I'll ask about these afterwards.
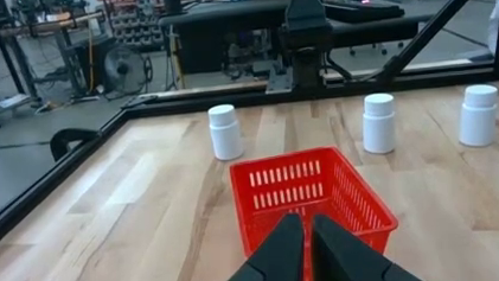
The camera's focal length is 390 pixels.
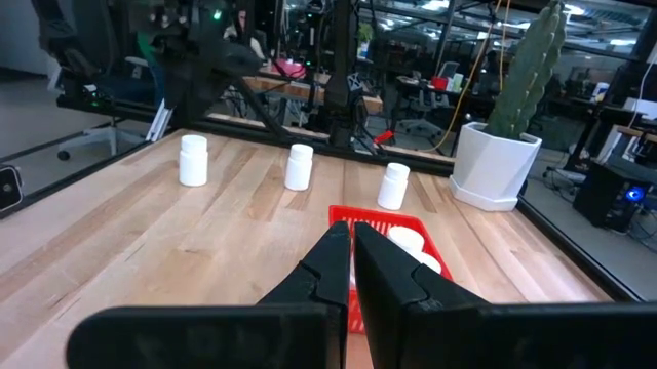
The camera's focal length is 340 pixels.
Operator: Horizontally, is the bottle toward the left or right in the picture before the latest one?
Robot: Right
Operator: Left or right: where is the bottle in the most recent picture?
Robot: Left
